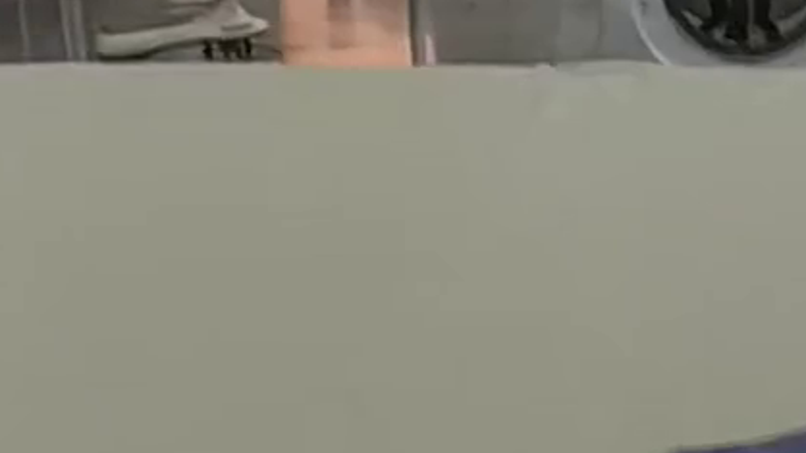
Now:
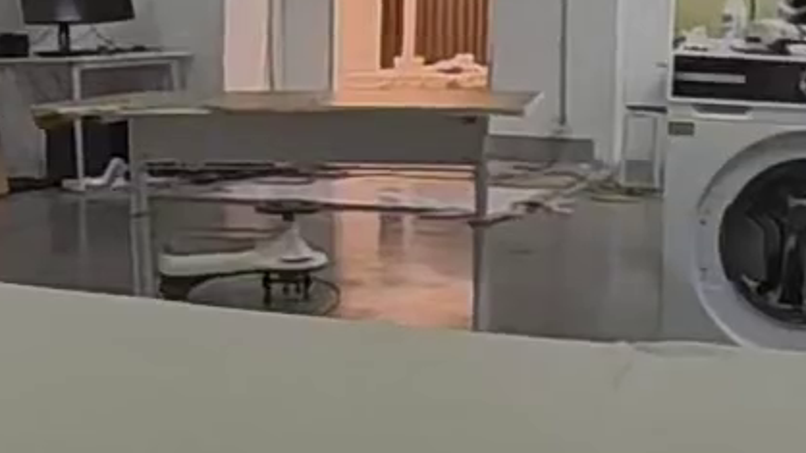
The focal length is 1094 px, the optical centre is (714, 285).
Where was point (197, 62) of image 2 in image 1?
out of view
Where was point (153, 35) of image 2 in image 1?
out of view
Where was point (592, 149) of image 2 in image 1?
out of view
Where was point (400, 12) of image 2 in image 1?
out of view
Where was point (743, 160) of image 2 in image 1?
out of view
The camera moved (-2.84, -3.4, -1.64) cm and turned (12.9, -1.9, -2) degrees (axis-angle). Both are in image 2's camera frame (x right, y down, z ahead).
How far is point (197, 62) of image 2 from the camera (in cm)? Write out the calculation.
Same point in image 1: out of view, so can't triangulate
Depth by eye ≈ 620.8 cm
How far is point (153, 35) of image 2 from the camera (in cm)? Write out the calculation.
Same point in image 1: out of view, so can't triangulate
Depth by eye ≈ 617.3 cm
